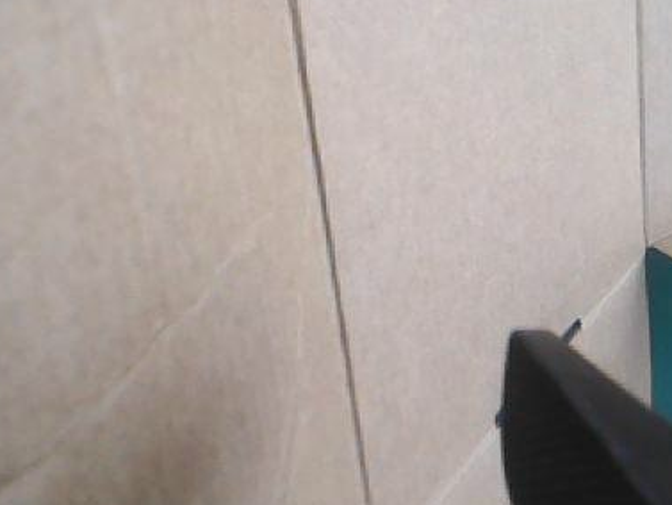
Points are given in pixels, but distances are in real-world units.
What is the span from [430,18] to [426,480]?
0.356 feet

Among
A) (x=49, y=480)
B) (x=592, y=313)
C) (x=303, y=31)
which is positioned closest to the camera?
(x=49, y=480)

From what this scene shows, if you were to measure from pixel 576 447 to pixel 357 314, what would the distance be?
0.092 m

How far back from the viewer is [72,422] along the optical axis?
4.28 inches

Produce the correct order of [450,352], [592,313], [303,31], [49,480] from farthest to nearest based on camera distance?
[592,313] > [450,352] > [303,31] > [49,480]

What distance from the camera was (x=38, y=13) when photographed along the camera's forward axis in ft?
0.352

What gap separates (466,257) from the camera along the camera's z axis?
219 mm

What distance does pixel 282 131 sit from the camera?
153 mm

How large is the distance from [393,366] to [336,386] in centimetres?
2.2

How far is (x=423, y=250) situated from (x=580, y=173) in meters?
0.087

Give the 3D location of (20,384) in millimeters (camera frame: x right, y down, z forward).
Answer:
(-34, 14, 95)

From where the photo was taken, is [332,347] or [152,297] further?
[332,347]

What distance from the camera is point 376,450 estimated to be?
0.652 ft

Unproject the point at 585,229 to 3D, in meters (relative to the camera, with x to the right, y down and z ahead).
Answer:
(0.077, -0.008, 0.277)

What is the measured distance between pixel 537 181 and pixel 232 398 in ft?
0.419

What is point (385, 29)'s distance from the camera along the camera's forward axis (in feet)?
0.587

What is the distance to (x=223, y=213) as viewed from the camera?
0.467 feet

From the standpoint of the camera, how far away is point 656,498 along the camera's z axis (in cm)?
8.1

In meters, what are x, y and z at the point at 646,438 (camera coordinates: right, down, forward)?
(0.030, 0.018, 0.091)

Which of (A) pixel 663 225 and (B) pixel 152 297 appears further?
(A) pixel 663 225

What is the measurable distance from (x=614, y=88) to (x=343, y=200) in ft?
0.460

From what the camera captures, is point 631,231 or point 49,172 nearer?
point 49,172

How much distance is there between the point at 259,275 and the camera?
15.3 cm
